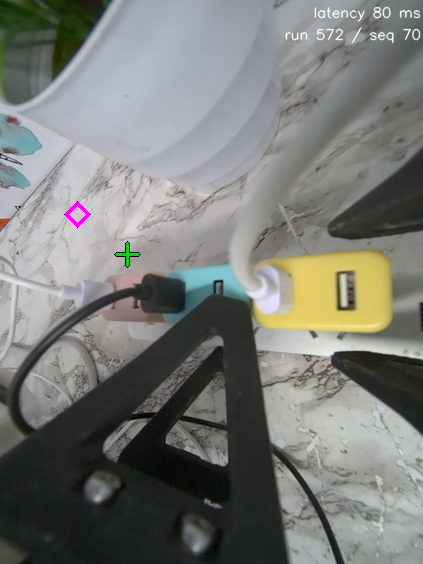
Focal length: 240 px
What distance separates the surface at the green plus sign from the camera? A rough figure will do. Looking through the camera, the surface at the green plus sign is about 9 in away.
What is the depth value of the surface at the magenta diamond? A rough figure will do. The estimated depth of the surface at the magenta diamond from the camera is 11 in.
